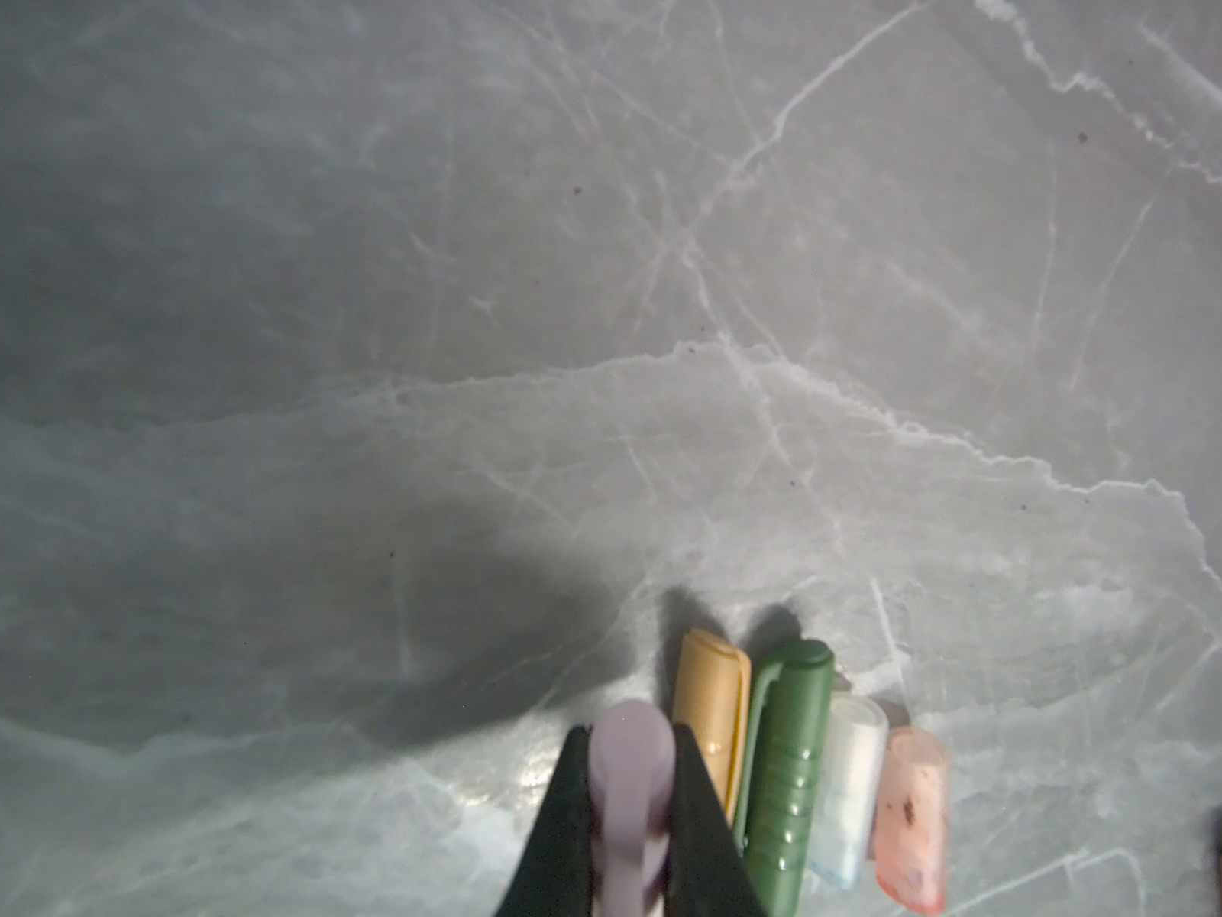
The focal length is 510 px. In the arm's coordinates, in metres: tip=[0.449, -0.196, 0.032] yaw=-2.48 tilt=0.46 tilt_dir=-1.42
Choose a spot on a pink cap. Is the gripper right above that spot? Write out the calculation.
Pink cap: pixel (626, 791)
Going straight down, the gripper lands at: (630, 760)
Gap right in the image ≈ -0.006 m
Gap up in the image ≈ 0.009 m (measured in the arm's xy plane; from this camera angle, the point appears below the landing spot)
Image right, in the arm's axes = (cos(yaw), sin(yaw)) = (cos(-2.48), sin(-2.48)) = (-0.789, -0.614)
Image up, in the arm's axes = (-sin(yaw), cos(yaw)) = (0.614, -0.789)
Move = gap right × image right + gap up × image up = -0.006 × (-0.789, -0.614) + 0.009 × (0.614, -0.789) = (0.010, -0.003) m
New position = tip + move = (0.449, -0.196) + (0.010, -0.003) = (0.459, -0.199) m
Distance to move = √(0.010² + (-0.003)²) = 0.010 m
Lined up (within 0.02 m)? 0.010 < 0.02, so yes
